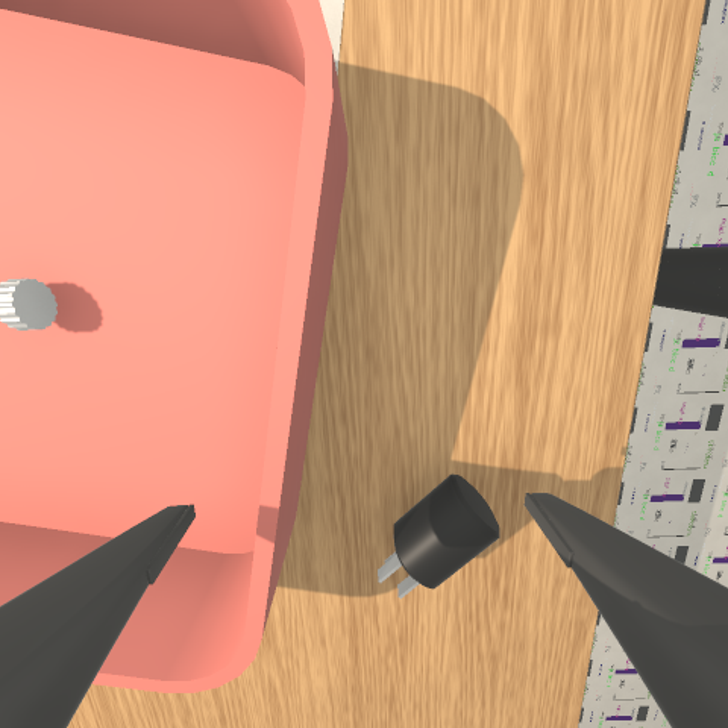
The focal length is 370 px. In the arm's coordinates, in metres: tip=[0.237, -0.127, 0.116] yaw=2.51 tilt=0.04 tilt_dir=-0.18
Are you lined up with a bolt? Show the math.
Bolt: pixel (12, 305)
Spot straight below the gripper: (364, 410)
Error right in the picture ≈ -0.123 m
Error up in the picture ≈ 0.051 m
Picture right, in the arm's axes = (cos(yaw), sin(yaw)) = (cos(2.51), sin(2.51)) = (-0.807, 0.590)
Picture up, in the arm's axes = (-sin(yaw), cos(yaw)) = (-0.590, -0.807)
Move = error right × picture right + error up × picture up = -0.123 × (-0.807, 0.590) + 0.051 × (-0.590, -0.807) = (0.069, -0.114) m
New position = tip + move = (0.237, -0.127) + (0.069, -0.114) = (0.306, -0.241) m
Length of the move = √(0.069² + (-0.114)²) = 0.133 m
Lined up (within 0.02 m)? 0.133 ≥ 0.02, so no
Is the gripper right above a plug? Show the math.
Plug: pixel (440, 536)
Spot straight below the gripper: (364, 410)
Error right in the picture ≈ 0.030 m
Error up in the picture ≈ -0.043 m
Picture right, in the arm's axes = (cos(yaw), sin(yaw)) = (cos(2.51), sin(2.51)) = (-0.807, 0.590)
Picture up, in the arm's axes = (-sin(yaw), cos(yaw)) = (-0.590, -0.807)
Move = error right × picture right + error up × picture up = 0.030 × (-0.807, 0.590) + (-0.043) × (-0.590, -0.807) = (0.001, 0.052) m
New position = tip + move = (0.237, -0.127) + (0.001, 0.052) = (0.238, -0.075) m
Length of the move = √(0.001² + 0.052²) = 0.052 m
Lined up (within 0.02 m)? 0.052 ≥ 0.02, so no
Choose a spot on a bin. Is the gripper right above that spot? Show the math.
Bin: pixel (147, 288)
Spot straight below the gripper: (364, 410)
Error right in the picture ≈ -0.086 m
Error up in the picture ≈ 0.055 m
Picture right, in the arm's axes = (cos(yaw), sin(yaw)) = (cos(2.51), sin(2.51)) = (-0.807, 0.590)
Picture up, in the arm's axes = (-sin(yaw), cos(yaw)) = (-0.590, -0.807)
Move = error right × picture right + error up × picture up = -0.086 × (-0.807, 0.590) + 0.055 × (-0.590, -0.807) = (0.037, -0.095) m
New position = tip + move = (0.237, -0.127) + (0.037, -0.095) = (0.274, -0.222) m
Length of the move = √(0.037² + (-0.095)²) = 0.102 m
Lined up (within 0.02 m)? 0.102 ≥ 0.02, so no
